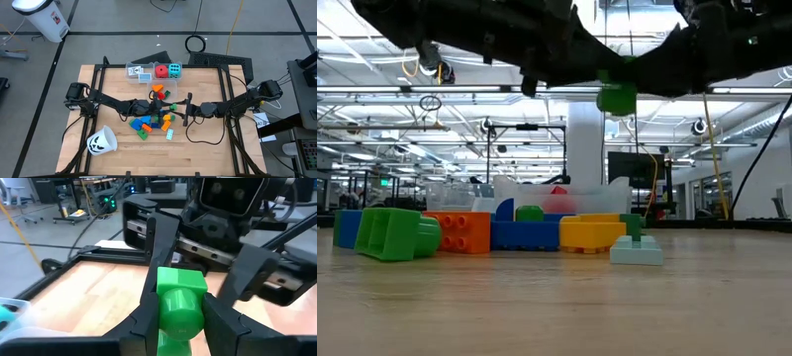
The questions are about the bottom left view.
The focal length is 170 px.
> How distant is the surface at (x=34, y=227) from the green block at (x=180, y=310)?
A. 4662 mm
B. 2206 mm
A. 4662 mm
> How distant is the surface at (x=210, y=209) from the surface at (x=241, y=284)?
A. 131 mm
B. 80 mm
B. 80 mm
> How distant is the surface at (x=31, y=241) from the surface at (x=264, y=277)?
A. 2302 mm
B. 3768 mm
B. 3768 mm
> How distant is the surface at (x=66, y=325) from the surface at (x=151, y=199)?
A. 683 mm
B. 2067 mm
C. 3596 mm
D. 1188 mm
A. 683 mm
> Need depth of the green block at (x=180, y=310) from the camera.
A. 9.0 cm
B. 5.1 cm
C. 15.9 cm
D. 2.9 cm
A. 9.0 cm
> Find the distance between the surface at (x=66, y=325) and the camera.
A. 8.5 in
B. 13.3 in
B. 13.3 in
